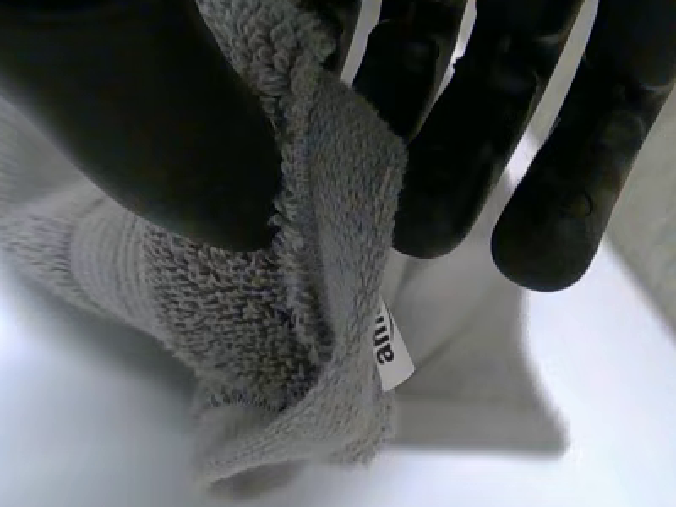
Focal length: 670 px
Query: How far back from the lens is the spot at <653, 310> in cm? A rough figure will do. Leave out the unit.
Result: 53
Query: Need depth of the spot at <666, 382> from the camera. Answer in cm. A rough figure will do. Leave out the unit.
Result: 47
Query: For this image, is the camera closer to the spot at <663, 453> or not, when compared with the spot at <475, 447>?
Result: No.
Query: Camera-wise, the spot at <528, 480> or the spot at <643, 430>, which is closer?
Result: spot at <528, 480>
